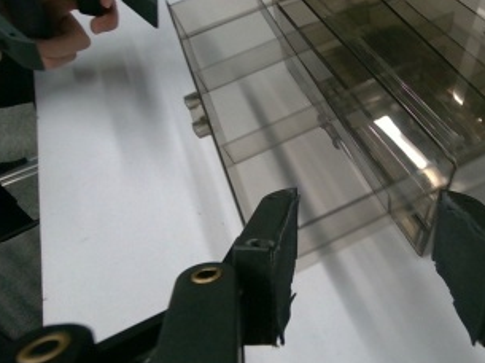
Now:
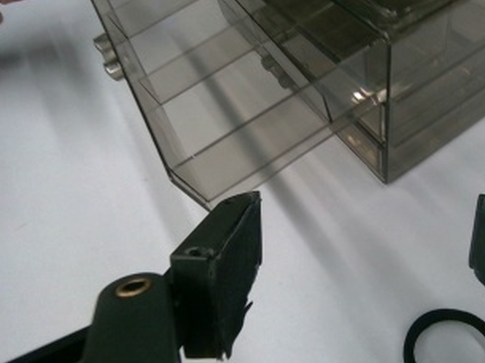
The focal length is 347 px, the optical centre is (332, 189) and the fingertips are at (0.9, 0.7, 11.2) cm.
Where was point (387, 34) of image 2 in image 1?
[455, 158]
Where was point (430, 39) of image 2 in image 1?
out of view
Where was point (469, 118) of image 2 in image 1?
out of view
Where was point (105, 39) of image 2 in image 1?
[195, 96]
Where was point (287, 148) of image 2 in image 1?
[347, 231]
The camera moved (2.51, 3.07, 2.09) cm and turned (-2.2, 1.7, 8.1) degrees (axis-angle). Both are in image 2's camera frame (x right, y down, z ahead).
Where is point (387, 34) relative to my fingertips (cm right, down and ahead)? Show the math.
In image 1: (455, 158)
Lens distortion: small
Corrected for the turn = (455, 158) rotated by (2.2, -1.7, -8.1) degrees = (438, 129)
Shift in y = 129 - 34 = 95 px
Pixels from centre = 129 - 189 = -60 px
Depth = (focal length * move down - pixels from centre * move ahead) / shift = (347 * 3.07 - (-60) * 2.09) / 95 = (1065.29 - (-125.4)) / 95 = 1190.69 / 95 = 12.5 cm
Right of the camera = (x - centre x) * depth / focal length = (387 - 332) * 12.5 / 347 = 2.0 cm
Down from the camera = (y - centre y) * depth / focal length = (34 - 189) * 12.5 / 347 = -5.6 cm
From the fingertips = (right, down, depth) - fingertips = (2.0, -5.6, 12.5) - (0.9, 0.7, 11.2) = (1.1, -6.3, 1.3) cm
Between the fingers? no
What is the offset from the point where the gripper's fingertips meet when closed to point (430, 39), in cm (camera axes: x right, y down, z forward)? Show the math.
In image 1: out of view, so can't triangulate
Depth by eye ≈ 13.8 cm
Right of the camera = (x - centre x) * depth / focal length = (430 - 332) * 13.8 / 347 = 3.9 cm
Down from the camera = (y - centre y) * depth / focal length = (39 - 189) * 13.8 / 347 = -6.0 cm
From the fingertips = (right, down, depth) - fingertips = (3.9, -6.0, 13.8) - (0.9, 0.7, 11.2) = (3.0, -6.7, 2.6) cm
Between the fingers? no
